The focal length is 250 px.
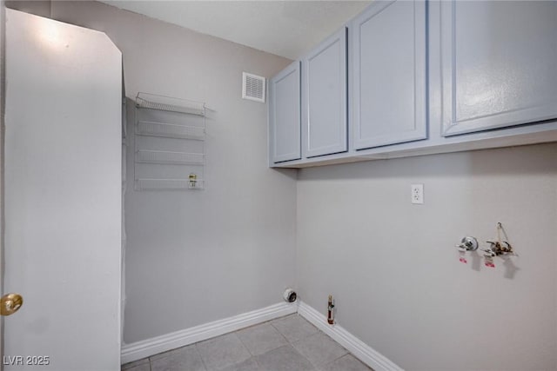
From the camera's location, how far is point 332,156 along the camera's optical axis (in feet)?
5.47

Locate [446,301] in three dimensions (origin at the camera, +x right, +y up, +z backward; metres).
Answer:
(0.90, -0.63, -1.36)

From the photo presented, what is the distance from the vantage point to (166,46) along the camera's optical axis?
1899mm

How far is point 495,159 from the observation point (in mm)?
1164

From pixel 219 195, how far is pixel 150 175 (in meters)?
0.54

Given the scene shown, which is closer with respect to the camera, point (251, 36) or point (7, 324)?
point (7, 324)

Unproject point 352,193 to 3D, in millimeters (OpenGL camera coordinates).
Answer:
(556, -59, -1892)

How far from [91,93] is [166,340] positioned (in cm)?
174

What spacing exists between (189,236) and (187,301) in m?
0.51

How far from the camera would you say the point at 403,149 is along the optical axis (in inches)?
49.4

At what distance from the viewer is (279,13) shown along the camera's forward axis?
178cm

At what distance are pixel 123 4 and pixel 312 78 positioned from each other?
4.52ft

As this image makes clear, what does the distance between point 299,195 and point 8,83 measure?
1991mm

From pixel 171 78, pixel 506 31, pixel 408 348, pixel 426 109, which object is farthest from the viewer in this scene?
pixel 171 78

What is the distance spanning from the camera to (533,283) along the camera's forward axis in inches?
41.9

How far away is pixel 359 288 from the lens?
1.84 metres

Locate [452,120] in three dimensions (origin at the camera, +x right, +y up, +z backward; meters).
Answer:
(0.72, 0.27, -1.05)

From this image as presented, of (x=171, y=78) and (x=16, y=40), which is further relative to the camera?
(x=171, y=78)

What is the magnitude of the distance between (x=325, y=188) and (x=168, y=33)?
1709mm

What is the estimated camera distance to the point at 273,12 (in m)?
1.77

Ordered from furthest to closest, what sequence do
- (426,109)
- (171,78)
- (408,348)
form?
(171,78) → (408,348) → (426,109)

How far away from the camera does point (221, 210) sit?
2.11 metres

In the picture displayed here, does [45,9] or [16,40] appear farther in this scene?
[45,9]
